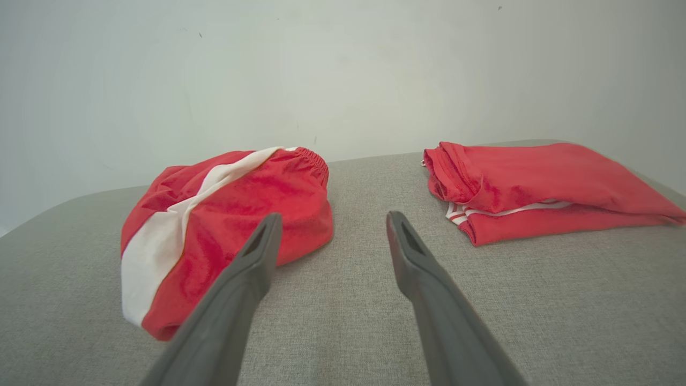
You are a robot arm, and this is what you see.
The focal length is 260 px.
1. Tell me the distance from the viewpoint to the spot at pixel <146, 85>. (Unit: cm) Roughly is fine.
58 centimeters
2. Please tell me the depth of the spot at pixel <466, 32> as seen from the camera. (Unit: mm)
495 millimeters
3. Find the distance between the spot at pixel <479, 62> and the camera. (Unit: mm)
518 millimeters
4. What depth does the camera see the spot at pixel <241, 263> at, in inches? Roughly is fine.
3 inches
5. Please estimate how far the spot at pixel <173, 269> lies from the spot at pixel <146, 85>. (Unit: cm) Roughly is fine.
61 centimeters
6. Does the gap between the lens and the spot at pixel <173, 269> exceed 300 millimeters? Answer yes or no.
No
